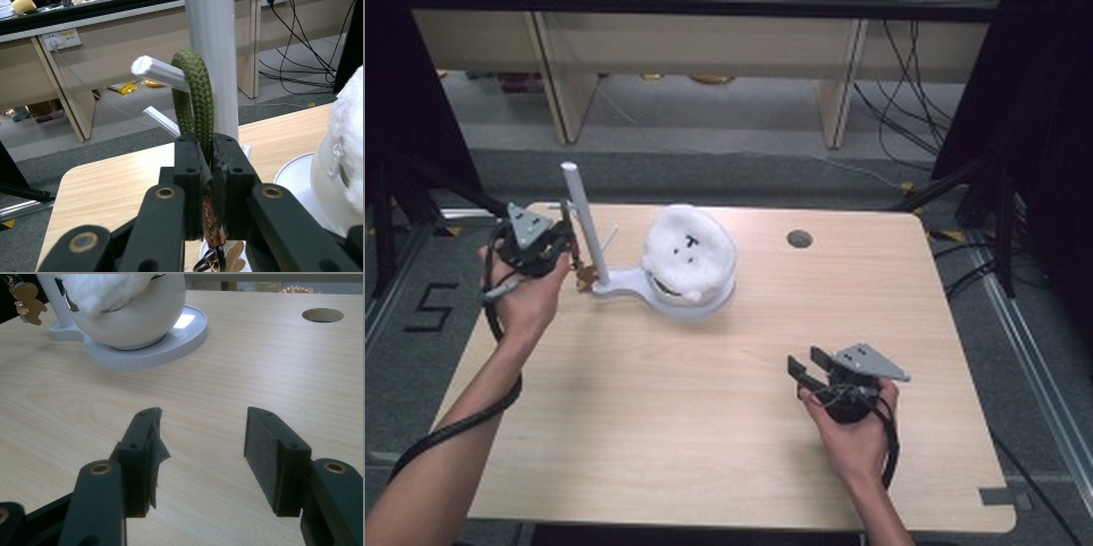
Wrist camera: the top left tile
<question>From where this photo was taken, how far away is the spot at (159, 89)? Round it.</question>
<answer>I'd estimate 83 in.</answer>
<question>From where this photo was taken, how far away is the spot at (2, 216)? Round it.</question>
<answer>I'd estimate 45 in.</answer>
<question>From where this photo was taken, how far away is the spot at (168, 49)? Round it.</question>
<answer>I'd estimate 56 in.</answer>
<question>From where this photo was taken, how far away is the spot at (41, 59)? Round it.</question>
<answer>I'd estimate 50 in.</answer>
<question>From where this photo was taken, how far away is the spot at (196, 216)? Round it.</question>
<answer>I'd estimate 3 in.</answer>
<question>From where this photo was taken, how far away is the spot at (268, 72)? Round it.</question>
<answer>I'd estimate 80 in.</answer>
